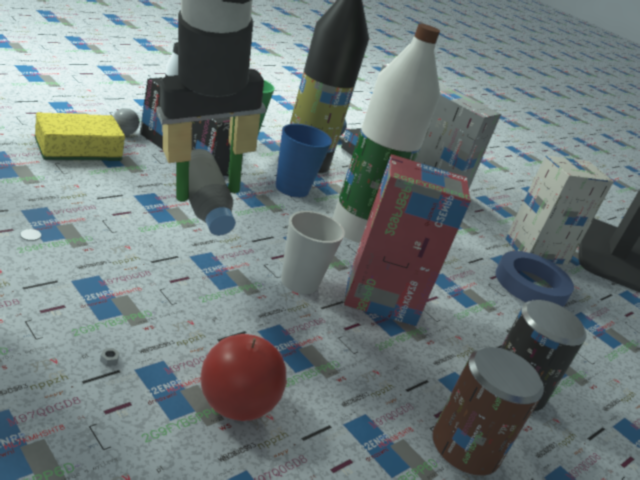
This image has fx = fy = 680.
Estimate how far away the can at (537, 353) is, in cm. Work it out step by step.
Actual size ≈ 7.1 cm
Endpoints: (508, 335), (566, 370)
Size in pixels = √((566 − 508)² + (370 − 335)²) = 68 px
Depth = focal length × actual size ÷ size in pixels = 680 × 7.1 ÷ 68 = 71.0 cm
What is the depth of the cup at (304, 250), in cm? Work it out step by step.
Actual size ≈ 10.1 cm
Endpoints: (287, 286), (322, 214)
Size in pixels = √((322 − 287)² + (286 − 214)²) = 80 px
Depth = focal length × actual size ÷ size in pixels = 680 × 10.1 ÷ 80 = 85.8 cm
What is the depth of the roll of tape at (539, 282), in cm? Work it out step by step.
Actual size ≈ 10.9 cm
Endpoints: (499, 262), (569, 297)
Size in pixels = √((569 − 499)² + (297 − 262)²) = 78 px
Depth = focal length × actual size ÷ size in pixels = 680 × 10.9 ÷ 78 = 95.0 cm
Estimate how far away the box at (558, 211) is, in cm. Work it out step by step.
Actual size ≈ 16.4 cm
Endpoints: (538, 254), (583, 160)
Size in pixels = √((583 − 538)² + (254 − 160)²) = 104 px
Depth = focal length × actual size ÷ size in pixels = 680 × 16.4 ÷ 104 = 107.2 cm
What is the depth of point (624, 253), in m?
1.17
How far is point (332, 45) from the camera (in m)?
1.04
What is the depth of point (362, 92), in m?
1.59
